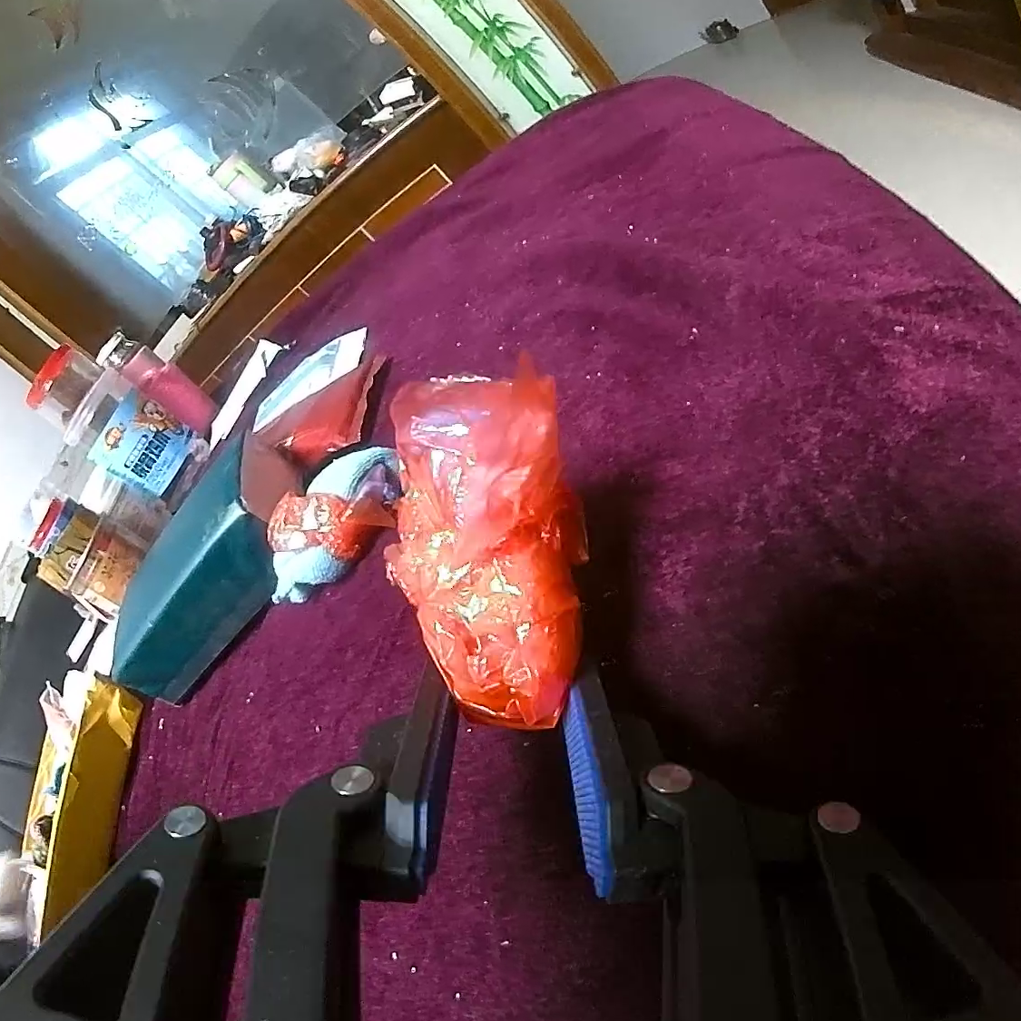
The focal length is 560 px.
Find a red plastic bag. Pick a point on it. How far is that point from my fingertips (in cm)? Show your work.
Where the fingertips would meet: at (515, 679), depth: about 12.9 cm
Red plastic bag: at (495, 550), depth: about 9.8 cm
Ahead = object depth - fingertip depth = 9.8 - 12.9 = -3.1 cm
Right of the fingertips: about -0.4 cm
Down from the fingertips: about -3.2 cm
Straight-line distance = sqrt(ahead^2 + right^2 + down^2) = sqrt((-3.1)^2 + (-0.4)^2 + (-3.2)^2) = 4.5 cm
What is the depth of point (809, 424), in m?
0.131
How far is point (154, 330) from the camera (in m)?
1.403
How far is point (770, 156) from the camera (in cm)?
20.8
